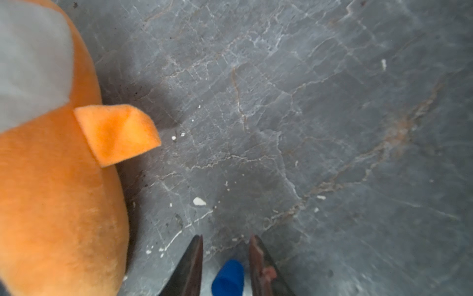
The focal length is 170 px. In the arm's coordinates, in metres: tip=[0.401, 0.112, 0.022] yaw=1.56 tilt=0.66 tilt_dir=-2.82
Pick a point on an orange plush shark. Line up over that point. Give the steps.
Orange plush shark: at (59, 205)
Going straight down, the gripper lands at: (232, 236)
Gap right in the picture ≈ -0.070 m
Gap up in the picture ≈ 0.022 m
Picture right, in the arm's axes = (cos(yaw), sin(yaw)) = (cos(1.56), sin(1.56)) = (0.011, 1.000)
Picture up, in the arm's axes = (-sin(yaw), cos(yaw)) = (-1.000, 0.011)
Move = gap right × picture right + gap up × picture up = -0.070 × (0.011, 1.000) + 0.022 × (-1.000, 0.011) = (-0.023, -0.070) m
Target = tip + move = (0.401, 0.112) + (-0.023, -0.070) = (0.378, 0.042) m
Distance to move = √((-0.023)² + (-0.070)²) = 0.074 m
Lined up before the move (within 0.02 m)? 0.074 ≥ 0.02, so no
